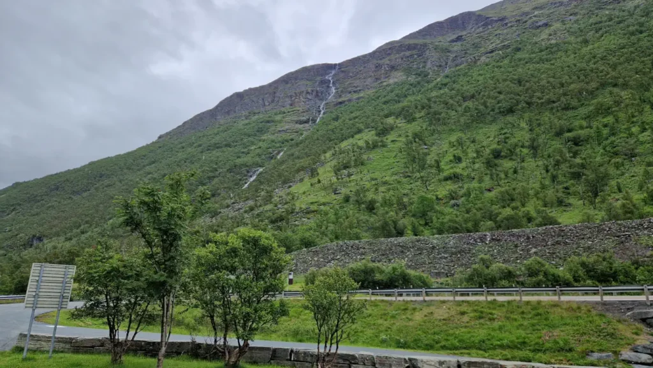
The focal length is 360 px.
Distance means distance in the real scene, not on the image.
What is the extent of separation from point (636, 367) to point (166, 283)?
1730 cm

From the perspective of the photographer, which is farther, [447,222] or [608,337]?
[447,222]

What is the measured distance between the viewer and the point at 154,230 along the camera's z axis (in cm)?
1049

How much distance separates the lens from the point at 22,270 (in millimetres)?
45375

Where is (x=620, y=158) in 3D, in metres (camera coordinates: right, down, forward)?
(42.17, -3.66, 51.66)

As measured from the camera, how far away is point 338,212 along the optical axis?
63.2 metres

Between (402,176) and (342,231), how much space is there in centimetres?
2475

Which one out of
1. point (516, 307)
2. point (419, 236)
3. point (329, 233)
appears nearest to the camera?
point (516, 307)

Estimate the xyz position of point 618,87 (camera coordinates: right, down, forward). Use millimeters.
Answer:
(57917, -19074, 71250)

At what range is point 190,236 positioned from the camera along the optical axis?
462 inches

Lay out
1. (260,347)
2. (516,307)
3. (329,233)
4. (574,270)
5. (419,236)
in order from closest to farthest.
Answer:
1. (260,347)
2. (516,307)
3. (574,270)
4. (419,236)
5. (329,233)

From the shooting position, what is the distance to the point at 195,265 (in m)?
12.6

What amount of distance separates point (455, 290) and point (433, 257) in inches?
506

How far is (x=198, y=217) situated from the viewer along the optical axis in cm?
1213

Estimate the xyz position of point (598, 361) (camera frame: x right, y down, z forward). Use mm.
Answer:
(10858, 7103, 14359)

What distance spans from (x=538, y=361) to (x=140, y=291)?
1588 centimetres

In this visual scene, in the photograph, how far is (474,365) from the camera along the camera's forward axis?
12969mm

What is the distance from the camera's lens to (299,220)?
66.0 metres

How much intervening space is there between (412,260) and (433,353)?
19.0 m

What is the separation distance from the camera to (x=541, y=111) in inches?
3091

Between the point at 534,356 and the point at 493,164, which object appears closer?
the point at 534,356

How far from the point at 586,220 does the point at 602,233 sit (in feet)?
31.0

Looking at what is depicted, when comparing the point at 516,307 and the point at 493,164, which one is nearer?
the point at 516,307
